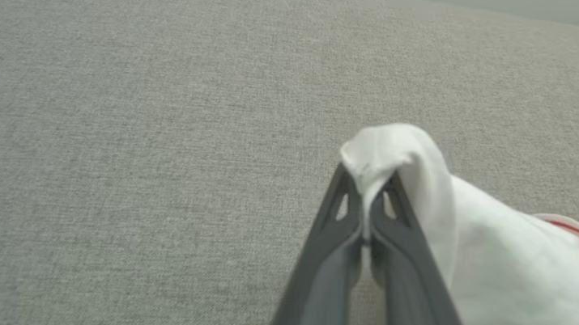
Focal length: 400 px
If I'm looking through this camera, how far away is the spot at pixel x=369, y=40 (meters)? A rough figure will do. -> 0.29 m, roughly.
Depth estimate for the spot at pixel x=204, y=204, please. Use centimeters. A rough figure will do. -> That's 19 cm.
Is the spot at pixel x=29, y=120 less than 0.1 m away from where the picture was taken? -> no
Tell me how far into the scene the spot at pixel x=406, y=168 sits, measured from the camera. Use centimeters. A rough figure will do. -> Maybe 9 cm.
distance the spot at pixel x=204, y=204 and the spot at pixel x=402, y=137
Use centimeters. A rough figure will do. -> Close to 12 cm.
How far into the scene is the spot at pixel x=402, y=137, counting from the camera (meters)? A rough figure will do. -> Close to 0.09 m.
